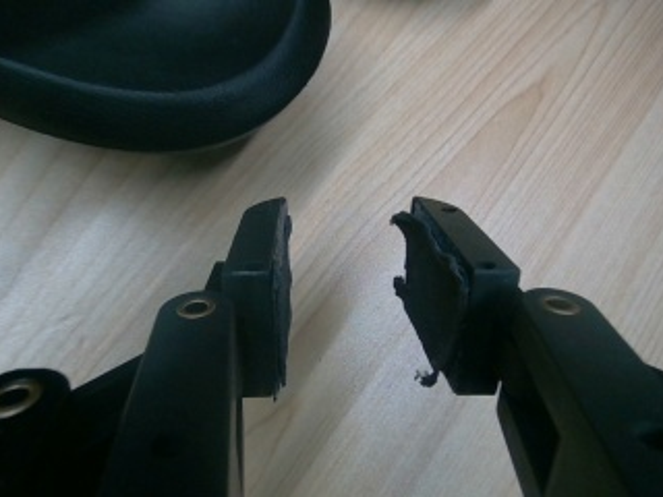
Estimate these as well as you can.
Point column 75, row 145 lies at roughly 13.4cm from the camera.
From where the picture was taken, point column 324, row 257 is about 14.0cm away.
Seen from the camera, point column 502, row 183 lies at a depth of 15.6cm.
